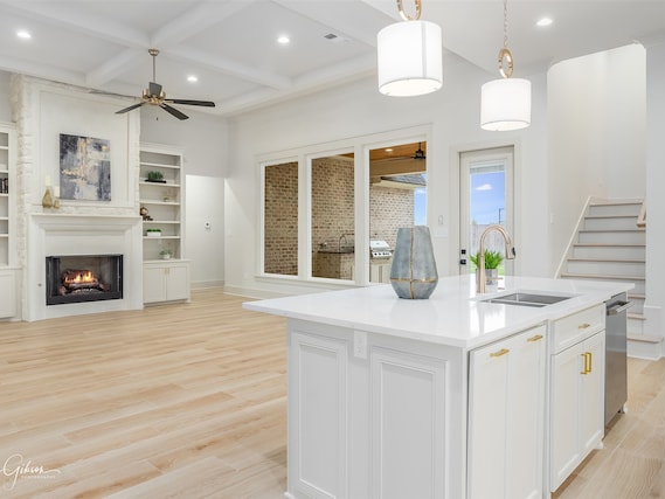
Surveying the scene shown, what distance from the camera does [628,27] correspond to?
4.39 m

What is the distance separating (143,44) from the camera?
219 inches

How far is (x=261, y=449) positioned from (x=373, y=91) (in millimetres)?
5567

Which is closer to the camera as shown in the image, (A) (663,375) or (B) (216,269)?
(A) (663,375)

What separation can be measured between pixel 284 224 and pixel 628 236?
520 centimetres

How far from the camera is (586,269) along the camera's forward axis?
585 cm

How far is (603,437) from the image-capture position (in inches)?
109

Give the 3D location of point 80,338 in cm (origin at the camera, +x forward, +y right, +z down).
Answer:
(529, -282, 99)

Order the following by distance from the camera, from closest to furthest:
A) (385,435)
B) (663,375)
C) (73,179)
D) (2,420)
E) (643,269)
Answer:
(385,435), (2,420), (663,375), (643,269), (73,179)

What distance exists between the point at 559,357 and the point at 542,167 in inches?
148

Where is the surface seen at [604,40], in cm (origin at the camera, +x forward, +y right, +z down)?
(463, 256, -197)

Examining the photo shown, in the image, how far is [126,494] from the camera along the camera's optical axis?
2.09m

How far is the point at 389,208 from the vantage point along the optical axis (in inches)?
349

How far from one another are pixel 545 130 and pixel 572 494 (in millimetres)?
4159

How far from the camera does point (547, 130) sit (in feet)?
17.5

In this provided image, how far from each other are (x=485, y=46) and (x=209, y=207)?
654 centimetres

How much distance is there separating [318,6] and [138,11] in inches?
78.7

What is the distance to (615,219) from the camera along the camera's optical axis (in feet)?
21.5

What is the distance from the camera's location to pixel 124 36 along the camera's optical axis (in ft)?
17.7

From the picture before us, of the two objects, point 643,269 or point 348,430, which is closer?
point 348,430

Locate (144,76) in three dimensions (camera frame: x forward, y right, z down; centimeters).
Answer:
(699, -276, -254)

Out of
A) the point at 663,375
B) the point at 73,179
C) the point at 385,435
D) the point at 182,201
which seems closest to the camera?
the point at 385,435

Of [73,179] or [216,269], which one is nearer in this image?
[73,179]
